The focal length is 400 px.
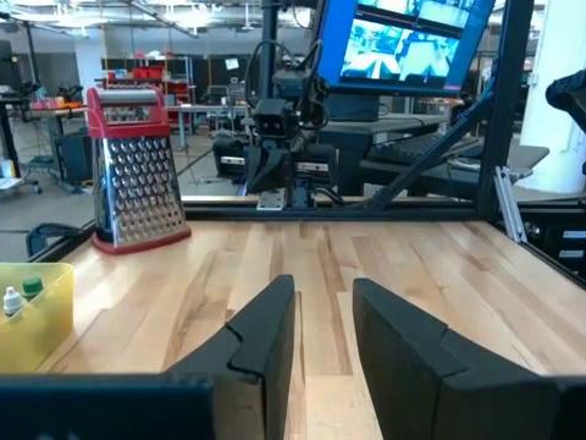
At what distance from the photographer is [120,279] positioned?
0.404 meters

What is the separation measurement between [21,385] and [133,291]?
1.241 feet

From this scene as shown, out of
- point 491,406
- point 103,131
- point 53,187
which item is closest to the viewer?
point 491,406

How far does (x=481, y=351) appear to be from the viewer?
66 mm

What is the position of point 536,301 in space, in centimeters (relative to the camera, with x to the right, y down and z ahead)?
(23.1, 7.7, 37.5)

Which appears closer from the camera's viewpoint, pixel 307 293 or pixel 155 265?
pixel 307 293

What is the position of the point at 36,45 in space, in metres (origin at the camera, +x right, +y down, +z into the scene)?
(-2.243, -1.517, 3.396)

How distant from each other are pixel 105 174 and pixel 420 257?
391 millimetres

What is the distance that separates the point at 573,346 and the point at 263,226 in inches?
13.66

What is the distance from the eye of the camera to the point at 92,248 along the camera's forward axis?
461 millimetres

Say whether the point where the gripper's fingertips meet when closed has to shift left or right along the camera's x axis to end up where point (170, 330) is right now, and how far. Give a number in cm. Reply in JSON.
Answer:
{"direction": "left", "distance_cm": 11.3}

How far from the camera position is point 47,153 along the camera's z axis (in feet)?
11.284

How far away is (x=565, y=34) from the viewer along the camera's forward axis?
228.7 cm

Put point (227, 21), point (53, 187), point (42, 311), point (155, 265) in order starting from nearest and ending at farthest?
point (42, 311), point (155, 265), point (53, 187), point (227, 21)

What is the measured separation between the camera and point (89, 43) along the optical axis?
11.283 feet

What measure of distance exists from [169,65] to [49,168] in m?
1.355

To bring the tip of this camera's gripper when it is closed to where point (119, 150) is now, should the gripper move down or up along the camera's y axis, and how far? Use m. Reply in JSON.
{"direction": "up", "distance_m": 0.107}

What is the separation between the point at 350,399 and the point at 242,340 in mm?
233

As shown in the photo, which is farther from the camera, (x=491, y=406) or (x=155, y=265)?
(x=155, y=265)

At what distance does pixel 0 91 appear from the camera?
2.964 metres

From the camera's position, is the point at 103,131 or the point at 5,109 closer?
the point at 103,131

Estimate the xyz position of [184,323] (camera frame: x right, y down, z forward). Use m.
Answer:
(-0.095, 0.090, 0.343)

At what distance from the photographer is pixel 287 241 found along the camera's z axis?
481 mm

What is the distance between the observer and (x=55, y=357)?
30.3 centimetres

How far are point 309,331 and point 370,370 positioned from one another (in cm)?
25.3

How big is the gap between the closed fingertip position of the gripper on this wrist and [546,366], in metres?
0.280

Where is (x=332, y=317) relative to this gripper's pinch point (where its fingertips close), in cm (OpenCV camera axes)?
(2.7, 6.6, 24.3)
